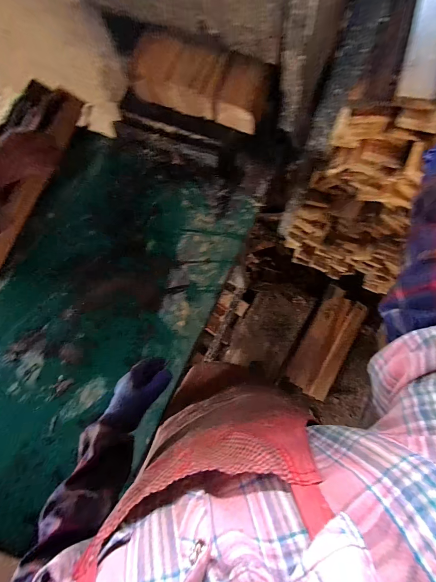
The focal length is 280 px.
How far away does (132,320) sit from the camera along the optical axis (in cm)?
65.8

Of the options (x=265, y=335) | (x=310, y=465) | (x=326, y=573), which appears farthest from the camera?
(x=265, y=335)

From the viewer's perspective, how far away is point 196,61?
61.8cm

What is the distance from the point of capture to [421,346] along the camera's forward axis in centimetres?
28.7

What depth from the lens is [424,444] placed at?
0.681 ft

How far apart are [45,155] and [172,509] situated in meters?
0.798

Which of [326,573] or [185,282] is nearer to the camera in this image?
[326,573]

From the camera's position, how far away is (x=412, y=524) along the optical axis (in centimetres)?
15.9

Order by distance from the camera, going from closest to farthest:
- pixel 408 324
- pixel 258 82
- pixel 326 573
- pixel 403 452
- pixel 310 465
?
pixel 326 573
pixel 403 452
pixel 310 465
pixel 408 324
pixel 258 82

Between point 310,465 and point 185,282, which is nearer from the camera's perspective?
point 310,465

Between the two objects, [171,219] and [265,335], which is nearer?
[171,219]

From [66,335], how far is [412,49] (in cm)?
92.6

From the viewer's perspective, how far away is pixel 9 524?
0.606m

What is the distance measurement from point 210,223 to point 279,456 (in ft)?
1.663

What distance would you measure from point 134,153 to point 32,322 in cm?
48.6

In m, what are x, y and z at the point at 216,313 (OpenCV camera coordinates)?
(-0.006, 0.111, 1.396)

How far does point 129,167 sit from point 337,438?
706mm

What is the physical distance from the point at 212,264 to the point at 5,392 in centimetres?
57.2

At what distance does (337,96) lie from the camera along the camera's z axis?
22.85 inches

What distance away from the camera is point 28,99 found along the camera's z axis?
2.245 ft

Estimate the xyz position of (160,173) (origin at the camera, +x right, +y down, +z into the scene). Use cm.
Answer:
(-14.4, -29.5, 70.0)

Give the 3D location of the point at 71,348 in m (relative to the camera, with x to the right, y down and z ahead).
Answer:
(-0.344, 0.136, 0.658)

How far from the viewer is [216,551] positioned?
18.7 cm
